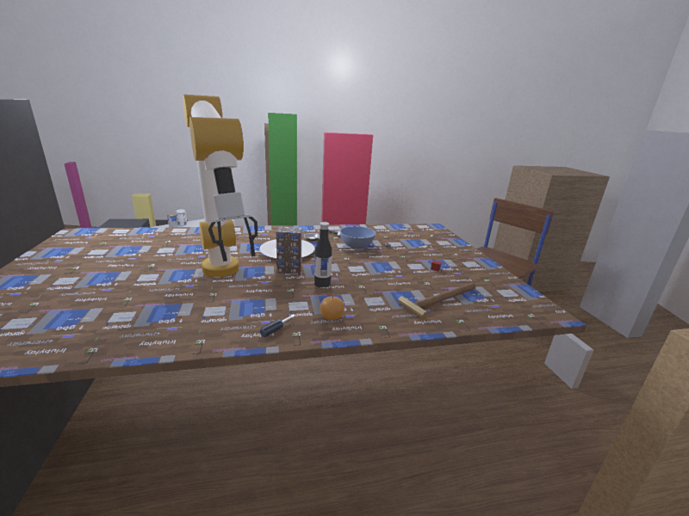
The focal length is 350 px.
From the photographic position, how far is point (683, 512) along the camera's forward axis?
1.261m

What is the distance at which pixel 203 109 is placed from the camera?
3.275 ft

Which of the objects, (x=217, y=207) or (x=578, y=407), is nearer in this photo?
(x=217, y=207)

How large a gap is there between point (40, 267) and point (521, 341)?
8.651 ft

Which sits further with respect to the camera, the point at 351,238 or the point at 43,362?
the point at 351,238

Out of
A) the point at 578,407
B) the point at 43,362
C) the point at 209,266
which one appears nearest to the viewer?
the point at 43,362

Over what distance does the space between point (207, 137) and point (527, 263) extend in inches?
92.74

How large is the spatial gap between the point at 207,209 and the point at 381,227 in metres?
0.979

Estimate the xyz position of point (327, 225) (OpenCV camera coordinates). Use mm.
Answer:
(-56, -109, 1176)

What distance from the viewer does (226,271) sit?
4.182 ft

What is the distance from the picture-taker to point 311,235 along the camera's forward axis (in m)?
1.707

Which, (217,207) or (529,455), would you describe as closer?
(217,207)

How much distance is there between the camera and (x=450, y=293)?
1.214m

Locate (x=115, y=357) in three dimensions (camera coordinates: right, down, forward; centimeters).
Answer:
(-56.4, 24.5, 86.2)

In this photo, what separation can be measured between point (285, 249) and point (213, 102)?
1.787 feet

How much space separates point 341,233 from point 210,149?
827 millimetres

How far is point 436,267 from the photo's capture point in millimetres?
1426

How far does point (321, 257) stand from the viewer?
120.1 cm

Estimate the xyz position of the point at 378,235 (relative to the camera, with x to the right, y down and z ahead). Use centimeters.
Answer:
(17.5, -11.7, 179.9)

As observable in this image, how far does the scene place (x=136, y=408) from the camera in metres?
1.716

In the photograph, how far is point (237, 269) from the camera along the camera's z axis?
1319mm

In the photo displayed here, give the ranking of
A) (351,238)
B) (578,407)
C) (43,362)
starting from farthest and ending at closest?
(578,407)
(351,238)
(43,362)

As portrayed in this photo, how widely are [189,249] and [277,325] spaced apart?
0.731 metres
